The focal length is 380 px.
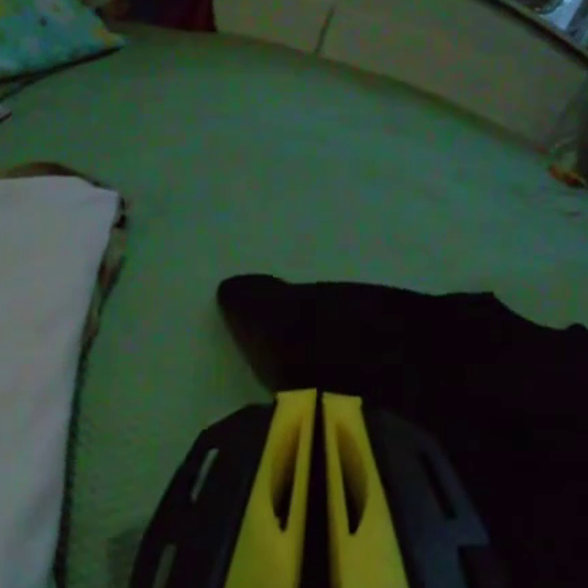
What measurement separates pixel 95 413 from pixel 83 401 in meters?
0.016

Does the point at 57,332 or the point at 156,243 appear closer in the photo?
the point at 57,332

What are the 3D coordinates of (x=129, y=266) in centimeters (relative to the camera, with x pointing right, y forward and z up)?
(-17.3, 39.7, 3.6)

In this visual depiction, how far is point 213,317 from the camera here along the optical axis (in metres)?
0.375

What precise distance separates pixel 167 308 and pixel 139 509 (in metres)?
0.192

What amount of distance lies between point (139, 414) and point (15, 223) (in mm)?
217

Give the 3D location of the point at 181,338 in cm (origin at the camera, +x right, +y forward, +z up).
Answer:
(-10.4, 34.8, -3.8)

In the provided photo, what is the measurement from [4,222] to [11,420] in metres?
0.198

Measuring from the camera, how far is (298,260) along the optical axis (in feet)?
1.545

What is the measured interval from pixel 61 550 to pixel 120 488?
6.6 centimetres

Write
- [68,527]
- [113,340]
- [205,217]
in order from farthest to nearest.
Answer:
[205,217] → [113,340] → [68,527]

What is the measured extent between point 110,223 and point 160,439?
22.4 cm

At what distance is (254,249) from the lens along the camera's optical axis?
1.525ft

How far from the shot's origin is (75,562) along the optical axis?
0.651ft

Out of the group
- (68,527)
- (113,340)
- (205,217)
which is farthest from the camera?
(205,217)

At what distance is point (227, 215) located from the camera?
50.3 cm

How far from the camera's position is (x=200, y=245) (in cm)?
44.6

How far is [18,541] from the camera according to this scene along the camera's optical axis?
162 millimetres

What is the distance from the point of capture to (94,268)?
0.328 m

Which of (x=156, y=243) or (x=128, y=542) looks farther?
(x=156, y=243)

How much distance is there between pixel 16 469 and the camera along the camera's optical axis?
19.2 cm

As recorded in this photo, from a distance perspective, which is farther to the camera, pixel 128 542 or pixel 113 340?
pixel 113 340

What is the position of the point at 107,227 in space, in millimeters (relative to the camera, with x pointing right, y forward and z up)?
(-182, 365, 75)
